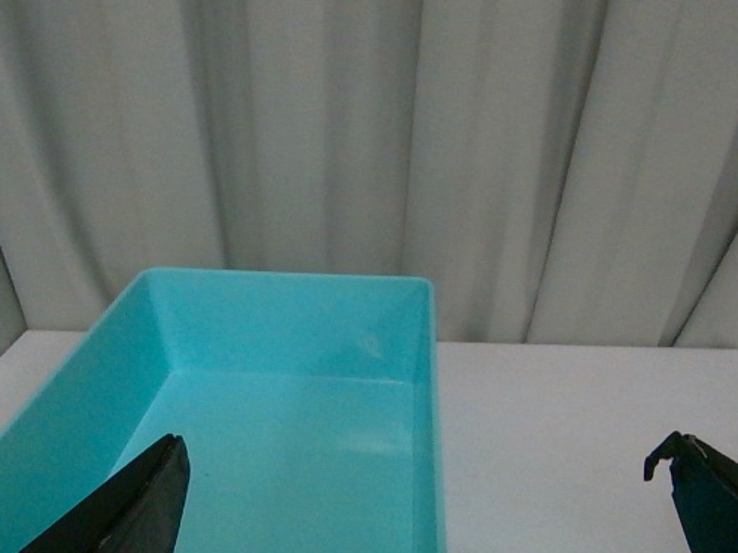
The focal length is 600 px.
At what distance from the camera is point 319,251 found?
53.8cm

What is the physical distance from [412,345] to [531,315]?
0.14 m

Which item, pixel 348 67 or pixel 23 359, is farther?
pixel 23 359

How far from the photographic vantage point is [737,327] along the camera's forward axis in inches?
22.25

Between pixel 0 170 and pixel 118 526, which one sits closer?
pixel 118 526

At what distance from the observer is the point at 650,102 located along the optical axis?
44.3cm

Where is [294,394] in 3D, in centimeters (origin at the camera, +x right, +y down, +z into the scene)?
(-6.4, 10.2, 50.9)

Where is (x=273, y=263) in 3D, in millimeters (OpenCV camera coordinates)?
(-87, -12, 548)

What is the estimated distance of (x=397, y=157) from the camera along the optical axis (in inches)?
19.41

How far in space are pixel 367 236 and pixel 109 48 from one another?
0.812ft

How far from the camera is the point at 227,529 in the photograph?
385mm

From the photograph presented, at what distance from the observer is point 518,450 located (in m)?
0.46

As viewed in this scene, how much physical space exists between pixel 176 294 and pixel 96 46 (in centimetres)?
19.9

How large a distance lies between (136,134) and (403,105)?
213 millimetres

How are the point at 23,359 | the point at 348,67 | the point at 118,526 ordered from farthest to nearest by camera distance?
the point at 23,359 > the point at 348,67 > the point at 118,526

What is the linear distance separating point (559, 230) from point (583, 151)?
7.2 cm

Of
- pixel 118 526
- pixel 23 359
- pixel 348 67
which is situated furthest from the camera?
pixel 23 359

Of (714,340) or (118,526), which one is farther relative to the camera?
(714,340)

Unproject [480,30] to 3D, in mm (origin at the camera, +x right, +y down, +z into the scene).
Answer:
(79, -174, 432)

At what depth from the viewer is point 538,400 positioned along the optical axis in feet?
1.67

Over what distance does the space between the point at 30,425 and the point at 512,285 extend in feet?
1.30

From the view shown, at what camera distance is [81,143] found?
499 millimetres

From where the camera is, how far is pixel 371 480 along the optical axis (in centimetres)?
42.4
